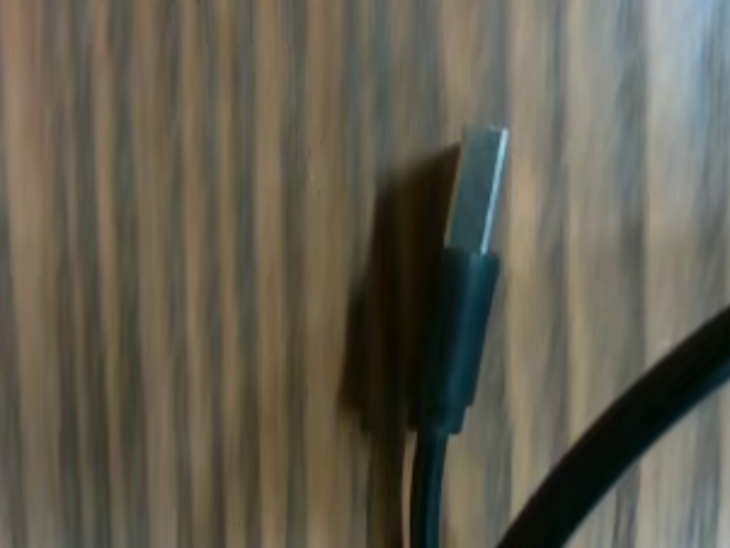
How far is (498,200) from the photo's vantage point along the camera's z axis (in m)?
0.090

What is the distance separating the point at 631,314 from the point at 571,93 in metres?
0.026

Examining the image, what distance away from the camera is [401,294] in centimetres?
9.2

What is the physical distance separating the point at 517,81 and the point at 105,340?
56 mm

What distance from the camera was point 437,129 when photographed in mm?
90

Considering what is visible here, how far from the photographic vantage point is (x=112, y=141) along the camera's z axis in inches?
3.61

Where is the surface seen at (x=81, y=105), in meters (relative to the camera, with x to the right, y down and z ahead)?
(-0.031, -0.019, 0.092)

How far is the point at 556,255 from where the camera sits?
90 millimetres

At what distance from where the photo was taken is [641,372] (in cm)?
9.1

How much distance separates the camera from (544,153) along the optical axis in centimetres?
8.9

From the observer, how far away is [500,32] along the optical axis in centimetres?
8.9

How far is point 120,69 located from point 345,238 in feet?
0.102

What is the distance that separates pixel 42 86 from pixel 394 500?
62mm

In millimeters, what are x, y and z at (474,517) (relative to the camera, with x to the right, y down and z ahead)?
(13, 30, 93)

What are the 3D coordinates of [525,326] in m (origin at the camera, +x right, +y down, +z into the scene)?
(0.019, 0.006, 0.091)

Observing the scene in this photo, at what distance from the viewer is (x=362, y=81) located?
0.295 ft

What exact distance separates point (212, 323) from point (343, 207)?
0.067 feet
